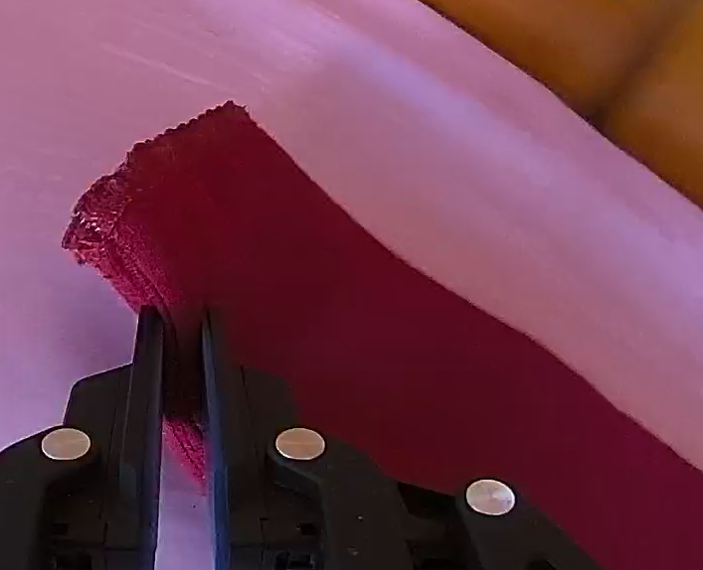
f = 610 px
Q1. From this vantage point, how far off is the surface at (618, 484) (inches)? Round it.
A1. Maybe 7 inches.

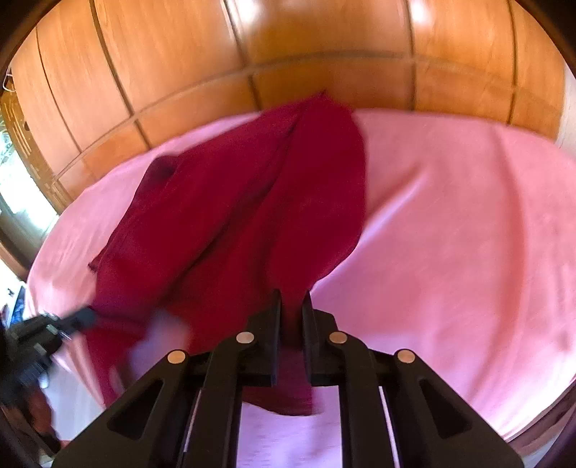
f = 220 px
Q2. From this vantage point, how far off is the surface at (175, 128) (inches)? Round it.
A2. Maybe 20 inches.

